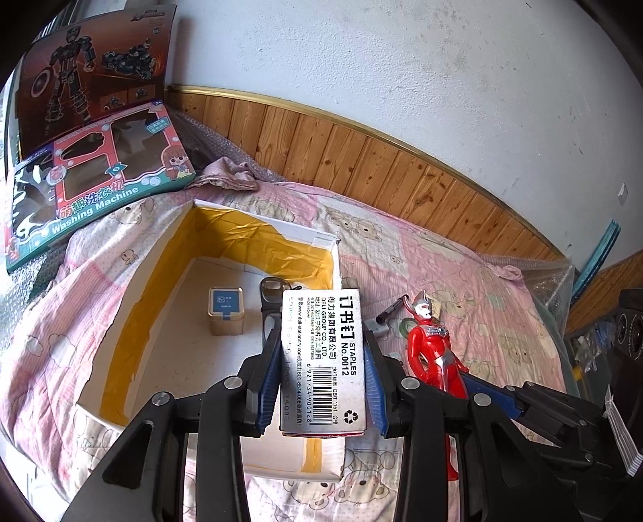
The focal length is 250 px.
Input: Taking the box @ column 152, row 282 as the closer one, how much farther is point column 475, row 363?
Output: 18 cm.
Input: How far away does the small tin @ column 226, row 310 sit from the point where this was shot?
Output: Looks like 29 cm.
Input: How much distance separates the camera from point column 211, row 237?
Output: Its depth is about 36 cm.
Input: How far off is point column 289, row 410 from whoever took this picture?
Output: Roughly 9 cm.
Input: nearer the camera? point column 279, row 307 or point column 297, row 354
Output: Pretty sure it's point column 297, row 354.
